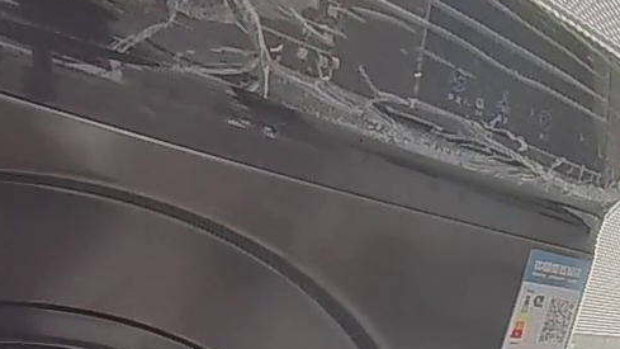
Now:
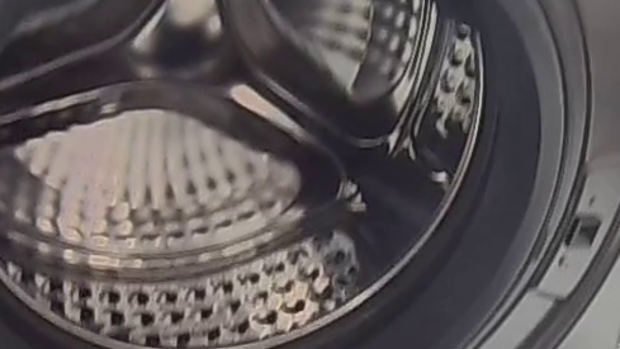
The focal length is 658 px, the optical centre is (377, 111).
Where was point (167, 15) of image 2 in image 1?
out of view
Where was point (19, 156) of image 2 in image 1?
out of view
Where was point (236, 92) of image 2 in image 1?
out of view
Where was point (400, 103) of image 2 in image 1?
out of view
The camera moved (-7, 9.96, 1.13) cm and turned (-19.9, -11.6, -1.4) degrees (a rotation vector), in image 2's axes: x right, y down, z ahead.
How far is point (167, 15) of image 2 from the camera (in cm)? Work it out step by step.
In image 1: out of view, so can't triangulate
Depth by eye ~ 51.6 cm
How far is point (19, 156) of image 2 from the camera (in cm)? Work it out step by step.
In image 1: out of view, so can't triangulate
Depth by eye ~ 51.5 cm
